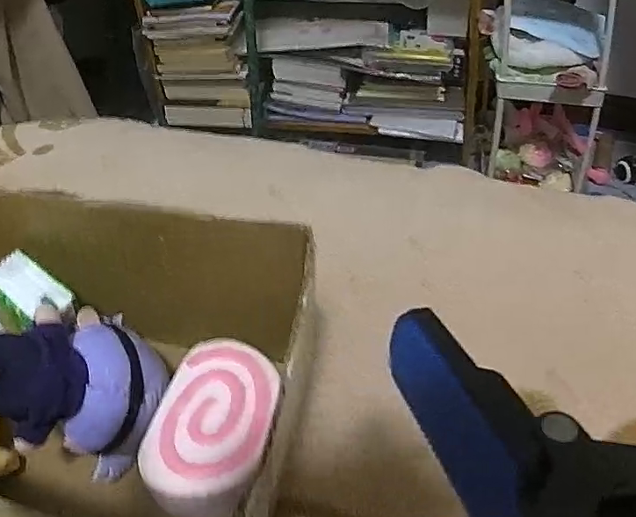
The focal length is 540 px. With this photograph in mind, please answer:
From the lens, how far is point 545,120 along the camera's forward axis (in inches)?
42.80

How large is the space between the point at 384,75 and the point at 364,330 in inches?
31.94

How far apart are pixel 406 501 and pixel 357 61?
0.91m

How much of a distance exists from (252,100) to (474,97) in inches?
17.63

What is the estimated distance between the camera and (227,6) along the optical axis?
951 millimetres

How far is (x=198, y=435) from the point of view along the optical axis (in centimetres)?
21.6

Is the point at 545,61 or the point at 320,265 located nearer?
the point at 320,265

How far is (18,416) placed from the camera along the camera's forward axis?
197 millimetres

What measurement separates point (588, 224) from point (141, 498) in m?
0.36

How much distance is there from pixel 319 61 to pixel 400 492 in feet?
3.03

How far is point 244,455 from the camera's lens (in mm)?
212

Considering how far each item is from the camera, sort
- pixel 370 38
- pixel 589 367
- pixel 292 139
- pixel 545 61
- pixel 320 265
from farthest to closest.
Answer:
pixel 292 139, pixel 370 38, pixel 545 61, pixel 320 265, pixel 589 367

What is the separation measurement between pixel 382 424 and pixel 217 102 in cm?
94.6

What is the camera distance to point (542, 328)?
32.4 cm

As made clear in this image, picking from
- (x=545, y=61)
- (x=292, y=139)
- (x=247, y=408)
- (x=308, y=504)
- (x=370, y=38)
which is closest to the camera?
(x=247, y=408)

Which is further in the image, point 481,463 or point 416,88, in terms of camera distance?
point 416,88

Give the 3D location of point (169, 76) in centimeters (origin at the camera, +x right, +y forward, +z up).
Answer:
(-30.8, 106.6, 38.2)

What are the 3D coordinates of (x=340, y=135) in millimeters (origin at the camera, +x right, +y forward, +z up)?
(51, 1129, 254)

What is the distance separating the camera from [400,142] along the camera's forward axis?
3.663 feet

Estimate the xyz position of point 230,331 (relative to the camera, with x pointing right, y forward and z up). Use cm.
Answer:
(-4.5, 28.6, -3.9)

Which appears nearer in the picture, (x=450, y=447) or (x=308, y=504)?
(x=450, y=447)

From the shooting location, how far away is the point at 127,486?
25.4cm

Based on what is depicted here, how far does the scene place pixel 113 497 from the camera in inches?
9.82
